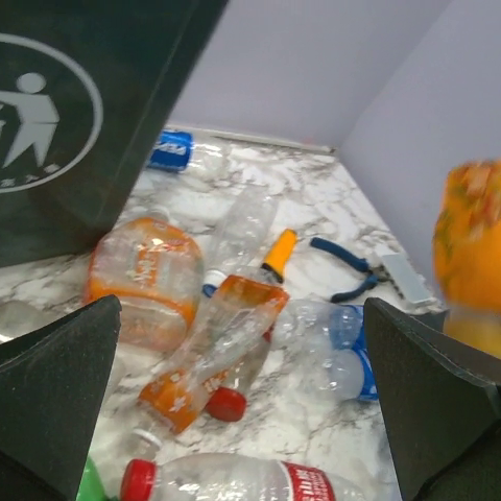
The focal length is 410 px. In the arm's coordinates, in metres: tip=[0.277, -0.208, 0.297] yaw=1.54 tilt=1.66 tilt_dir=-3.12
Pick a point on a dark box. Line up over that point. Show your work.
Dark box: at (50, 94)
Spot straight below the gripper: (94, 489)
Error right in the image ≈ -0.118 m
Error up in the image ≈ 0.167 m
Image right, in the arm's axes = (cos(yaw), sin(yaw)) = (cos(1.54), sin(1.54)) = (0.031, 1.000)
Image up, in the arm's axes = (-sin(yaw), cos(yaw)) = (-1.000, 0.031)
Move = error right × image right + error up × image up = -0.118 × (0.031, 1.000) + 0.167 × (-1.000, 0.031) = (-0.171, -0.113) m
Target = tip + move = (0.277, -0.208) + (-0.171, -0.113) = (0.106, -0.321) m
Length of the move = √((-0.171)² + (-0.113)²) = 0.205 m
Lined up before moving (within 0.02 m)? 0.205 ≥ 0.02, so no
